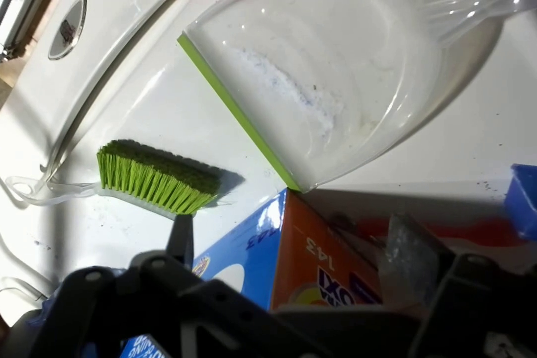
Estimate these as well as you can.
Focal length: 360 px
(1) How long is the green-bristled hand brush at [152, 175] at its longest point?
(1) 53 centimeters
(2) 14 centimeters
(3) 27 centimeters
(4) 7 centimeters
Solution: 2
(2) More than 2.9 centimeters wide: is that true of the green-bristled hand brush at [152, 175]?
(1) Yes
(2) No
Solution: 1
